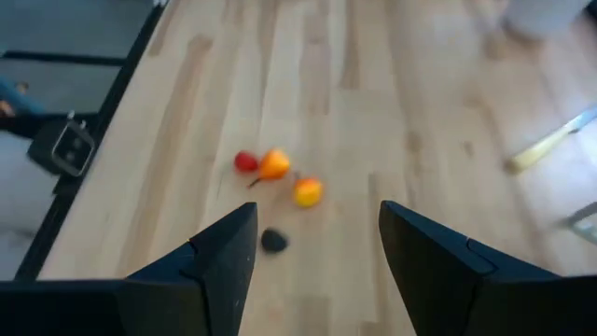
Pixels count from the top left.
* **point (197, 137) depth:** 36.8 cm
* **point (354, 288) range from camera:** 28.5 cm
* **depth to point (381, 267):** 29.6 cm
